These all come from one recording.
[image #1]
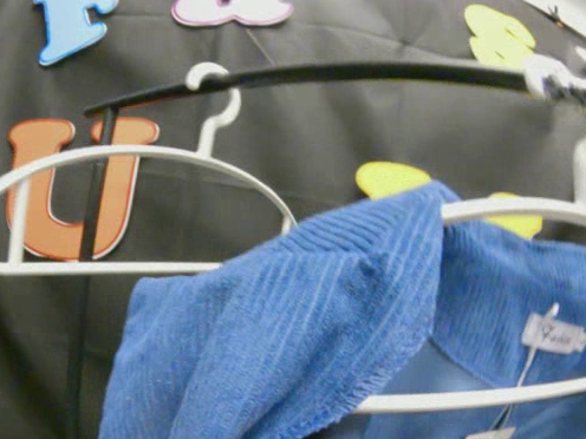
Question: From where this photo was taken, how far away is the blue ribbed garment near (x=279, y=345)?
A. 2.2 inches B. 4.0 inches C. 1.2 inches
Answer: B

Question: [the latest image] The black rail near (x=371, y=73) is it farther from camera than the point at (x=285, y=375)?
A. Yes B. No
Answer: A

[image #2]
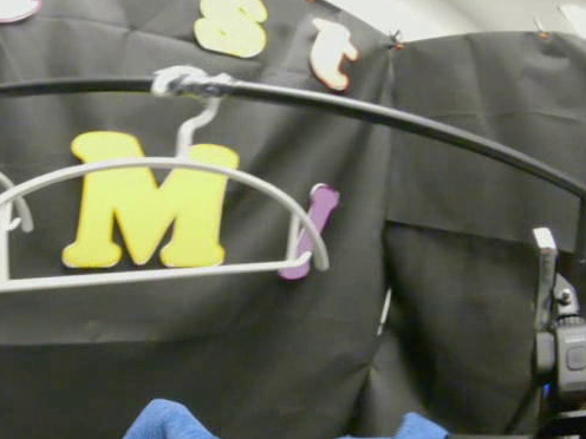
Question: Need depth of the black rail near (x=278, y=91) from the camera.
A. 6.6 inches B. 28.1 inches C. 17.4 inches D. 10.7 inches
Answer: D

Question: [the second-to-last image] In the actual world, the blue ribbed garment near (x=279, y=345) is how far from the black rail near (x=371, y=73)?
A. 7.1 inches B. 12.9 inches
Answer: A

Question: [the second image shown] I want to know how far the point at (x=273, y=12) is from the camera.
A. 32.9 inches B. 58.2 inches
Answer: A

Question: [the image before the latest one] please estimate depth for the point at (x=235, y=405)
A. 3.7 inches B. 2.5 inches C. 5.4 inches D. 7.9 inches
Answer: A

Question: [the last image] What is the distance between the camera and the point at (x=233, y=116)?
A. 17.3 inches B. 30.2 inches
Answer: B

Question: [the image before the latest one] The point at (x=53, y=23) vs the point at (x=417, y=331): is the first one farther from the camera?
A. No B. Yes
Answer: B

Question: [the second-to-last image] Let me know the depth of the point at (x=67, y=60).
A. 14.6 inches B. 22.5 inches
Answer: B

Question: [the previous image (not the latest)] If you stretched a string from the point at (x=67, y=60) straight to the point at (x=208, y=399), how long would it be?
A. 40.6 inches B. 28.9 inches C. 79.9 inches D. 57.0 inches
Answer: B

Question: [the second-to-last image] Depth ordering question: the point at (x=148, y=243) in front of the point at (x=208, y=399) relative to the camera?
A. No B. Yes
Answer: A

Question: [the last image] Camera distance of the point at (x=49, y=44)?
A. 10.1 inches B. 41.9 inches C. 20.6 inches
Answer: C

